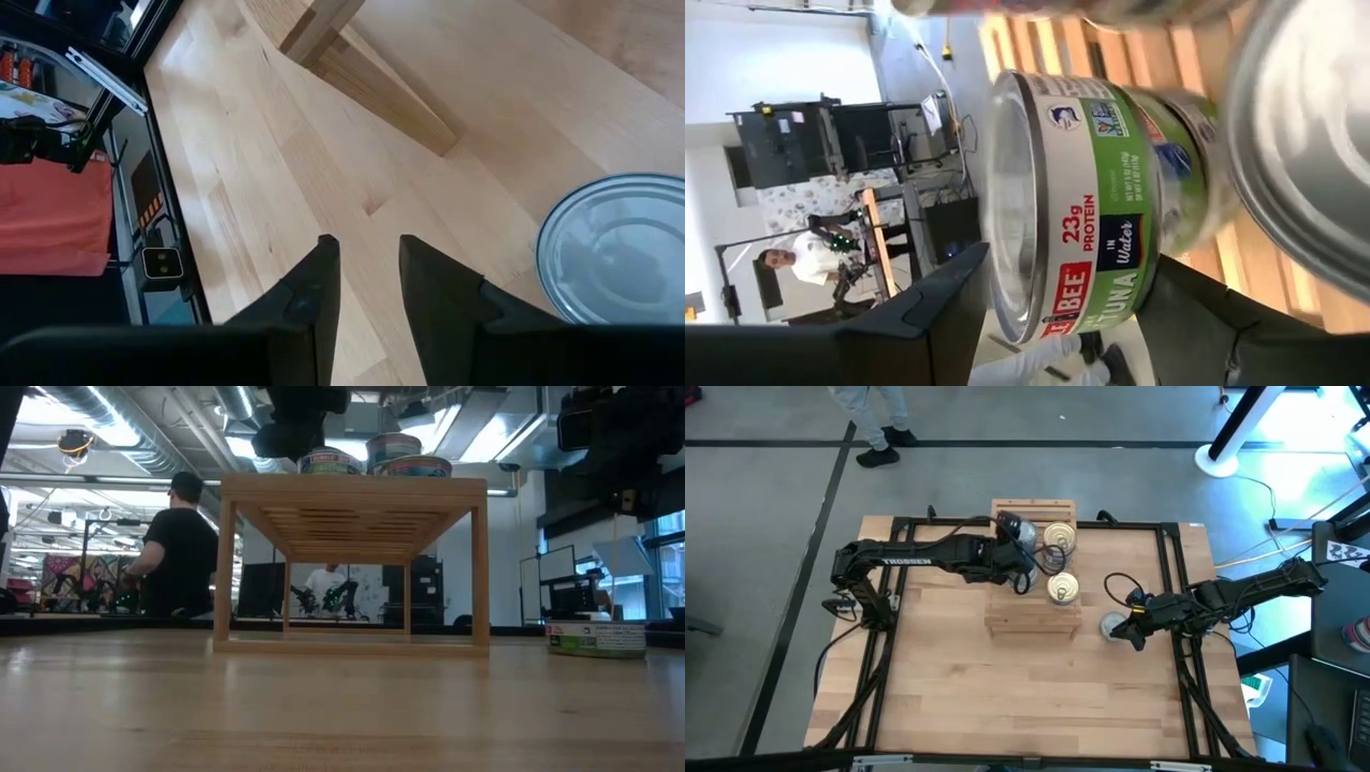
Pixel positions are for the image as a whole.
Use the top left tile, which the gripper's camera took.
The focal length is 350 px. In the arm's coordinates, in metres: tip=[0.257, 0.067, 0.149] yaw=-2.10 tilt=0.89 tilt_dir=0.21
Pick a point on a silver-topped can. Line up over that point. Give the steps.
Silver-topped can: pixel (620, 252)
Spot straight below the gripper: (508, 268)
Offset right in the image ≈ 0.058 m
Offset up in the image ≈ 0.005 m
Image right, in the arm's axes = (cos(yaw), sin(yaw)) = (cos(-2.10), sin(-2.10)) = (-0.505, -0.863)
Image up, in the arm's axes = (-sin(yaw), cos(yaw)) = (0.863, -0.505)
Move = offset right × image right + offset up × image up = 0.058 × (-0.505, -0.863) + 0.005 × (0.863, -0.505) = (-0.025, -0.053) m
New position = tip + move = (0.257, 0.067) + (-0.025, -0.053) = (0.232, 0.014) m
Length of the move = √((-0.025)² + (-0.053)²) = 0.059 m
Lined up before the move (within 0.02 m)? 0.059 ≥ 0.02, so no
